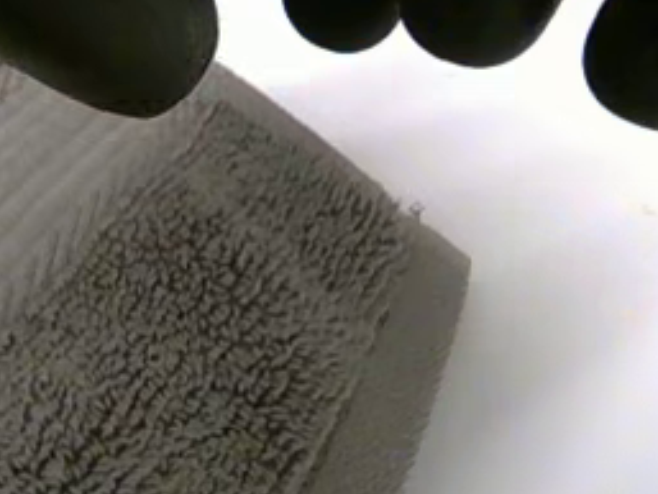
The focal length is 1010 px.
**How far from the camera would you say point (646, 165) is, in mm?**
~301mm

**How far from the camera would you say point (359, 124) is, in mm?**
~253mm

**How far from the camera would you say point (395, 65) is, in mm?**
~278mm

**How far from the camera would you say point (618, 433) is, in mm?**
~224mm

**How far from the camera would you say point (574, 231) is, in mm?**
~263mm

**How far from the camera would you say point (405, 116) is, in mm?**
~264mm

